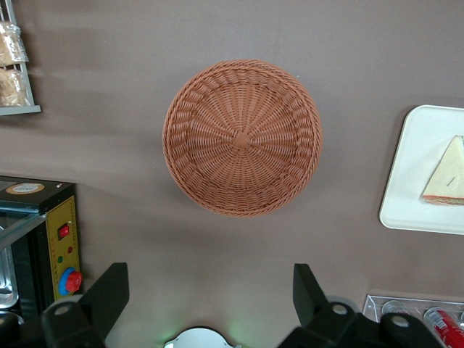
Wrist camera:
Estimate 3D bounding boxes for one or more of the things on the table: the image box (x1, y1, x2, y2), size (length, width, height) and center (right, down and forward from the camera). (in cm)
brown wicker basket: [163, 60, 322, 216]; [28.2, 28.0, 5.8]; [1.9, -6.3, 54.5] cm

